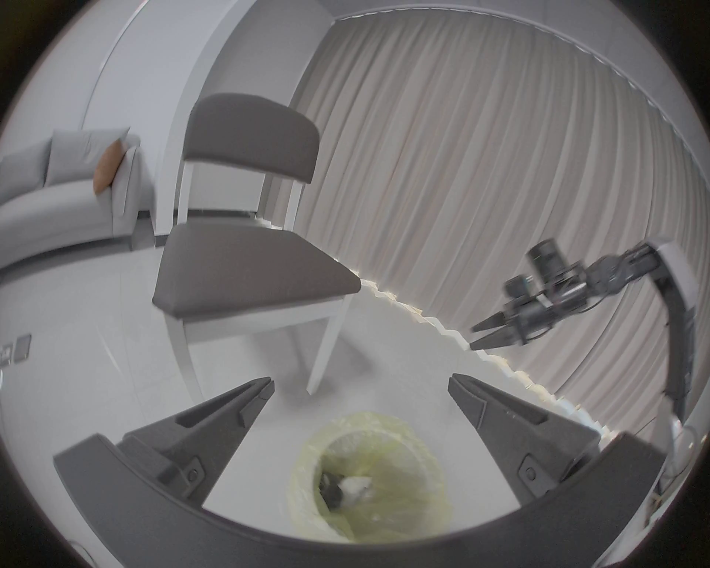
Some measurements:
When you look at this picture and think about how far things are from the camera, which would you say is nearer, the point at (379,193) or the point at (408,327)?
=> The point at (408,327)
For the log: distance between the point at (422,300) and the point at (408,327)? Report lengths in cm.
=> 26 centimeters
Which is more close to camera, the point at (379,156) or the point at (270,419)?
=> The point at (270,419)
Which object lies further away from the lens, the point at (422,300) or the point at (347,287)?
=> The point at (422,300)
